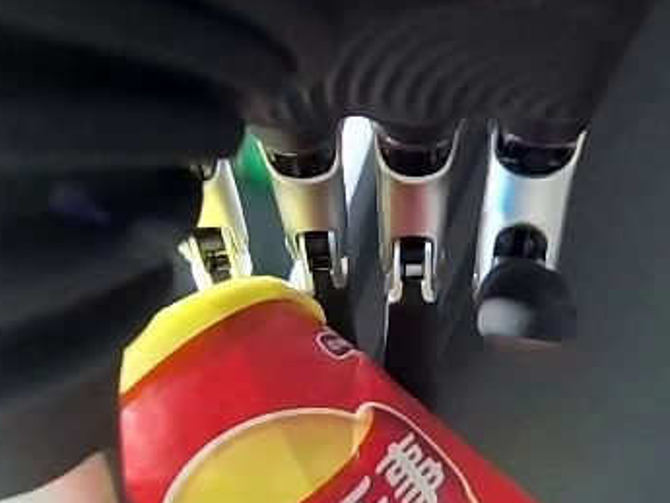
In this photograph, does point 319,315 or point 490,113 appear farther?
point 319,315

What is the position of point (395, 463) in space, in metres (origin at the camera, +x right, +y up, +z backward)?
(0.010, -0.035, -0.097)

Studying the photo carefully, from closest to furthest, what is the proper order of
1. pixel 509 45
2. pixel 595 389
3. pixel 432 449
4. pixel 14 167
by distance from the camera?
pixel 14 167
pixel 509 45
pixel 432 449
pixel 595 389

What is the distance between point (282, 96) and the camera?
2.78 inches

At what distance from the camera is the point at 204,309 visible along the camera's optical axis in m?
0.116

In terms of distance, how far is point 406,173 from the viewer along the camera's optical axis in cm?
13.0

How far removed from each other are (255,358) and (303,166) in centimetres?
4.2

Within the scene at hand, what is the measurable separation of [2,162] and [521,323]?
0.294 ft

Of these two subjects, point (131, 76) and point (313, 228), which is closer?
point (131, 76)

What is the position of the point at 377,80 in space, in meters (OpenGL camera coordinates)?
(0.005, 0.020, -0.076)

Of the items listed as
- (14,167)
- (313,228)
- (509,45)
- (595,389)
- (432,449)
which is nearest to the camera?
(14,167)

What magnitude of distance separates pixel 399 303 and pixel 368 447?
0.060 metres

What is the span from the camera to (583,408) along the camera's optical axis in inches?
20.11

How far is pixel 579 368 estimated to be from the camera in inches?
19.79

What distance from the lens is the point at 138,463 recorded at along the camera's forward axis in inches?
3.95

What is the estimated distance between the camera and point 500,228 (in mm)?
123

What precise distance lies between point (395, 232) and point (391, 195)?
0.040ft

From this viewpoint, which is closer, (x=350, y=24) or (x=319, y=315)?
(x=350, y=24)

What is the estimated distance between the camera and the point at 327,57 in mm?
68

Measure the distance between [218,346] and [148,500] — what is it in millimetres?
28

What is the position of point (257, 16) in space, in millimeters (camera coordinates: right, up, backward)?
(-6, 20, -57)

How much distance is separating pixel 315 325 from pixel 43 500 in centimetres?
6.4

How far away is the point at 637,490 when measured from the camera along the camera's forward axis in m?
0.501
